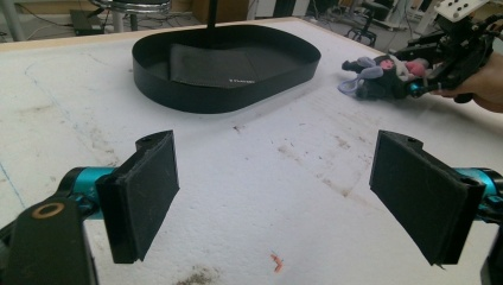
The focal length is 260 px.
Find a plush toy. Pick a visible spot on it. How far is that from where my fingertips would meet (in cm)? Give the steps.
Where the fingertips would meet: pixel (273, 159), depth ≈ 11.4 cm
Plush toy: pixel (384, 74), depth ≈ 36.8 cm
Ahead = object depth - fingertip depth = 36.8 - 11.4 = 25.4 cm
Right of the fingertips ≈ 18.2 cm
Down from the fingertips ≈ -10.6 cm
Straight-line distance = √(ahead² + right² + down²) = √(25.4² + 18.2² + (-10.6)²) = 33.0 cm
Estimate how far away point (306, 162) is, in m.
0.245
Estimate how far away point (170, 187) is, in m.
0.095
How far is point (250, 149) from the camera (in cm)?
24.3
